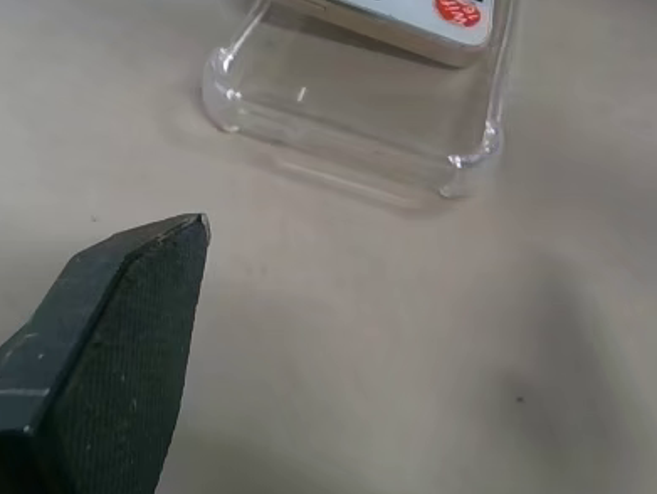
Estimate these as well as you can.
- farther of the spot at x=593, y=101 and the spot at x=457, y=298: the spot at x=593, y=101
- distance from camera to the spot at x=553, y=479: 10.0 cm
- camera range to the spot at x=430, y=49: 14.0 cm
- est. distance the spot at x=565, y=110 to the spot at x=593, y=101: 0.8 cm
